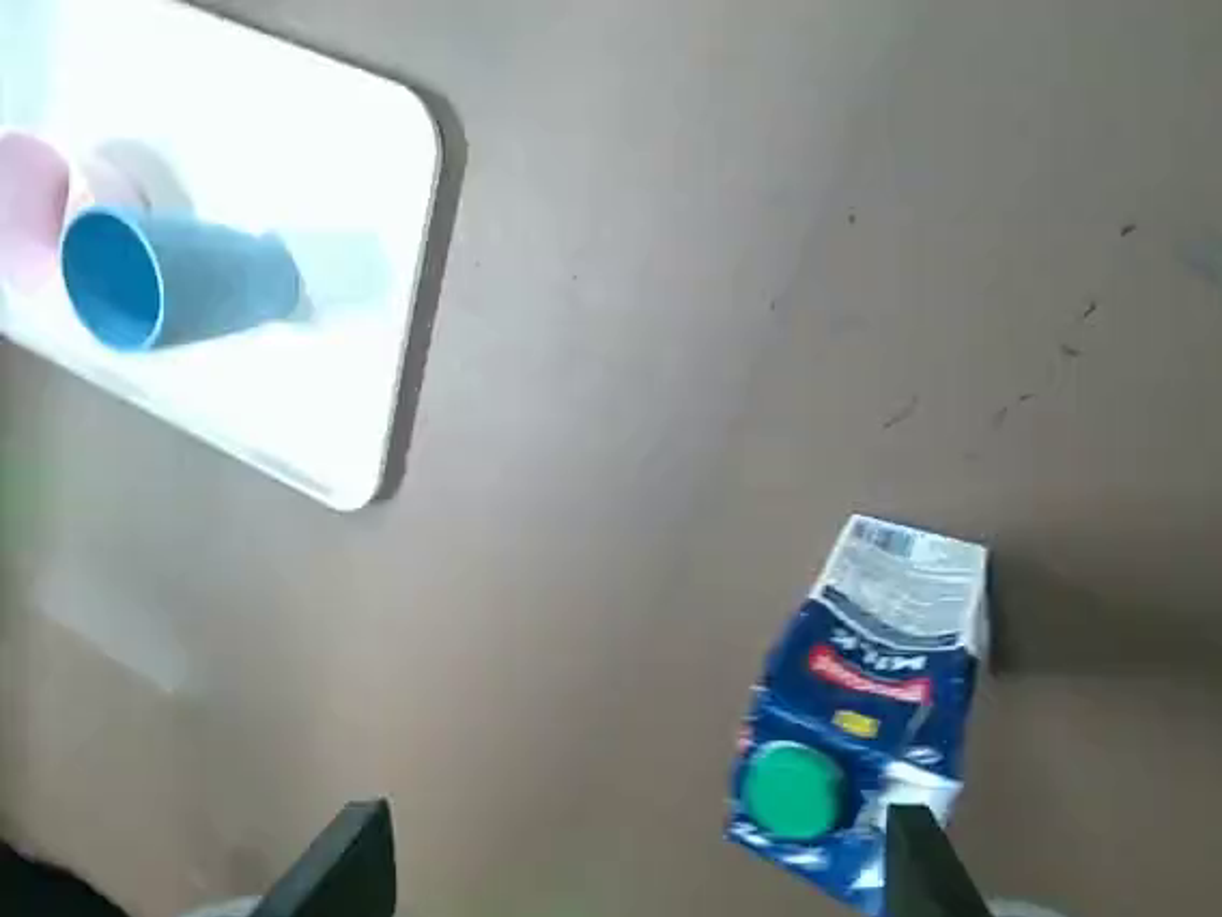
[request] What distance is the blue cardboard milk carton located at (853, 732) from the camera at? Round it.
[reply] About 27cm.
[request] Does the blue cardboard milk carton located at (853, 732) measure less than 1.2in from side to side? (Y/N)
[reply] N
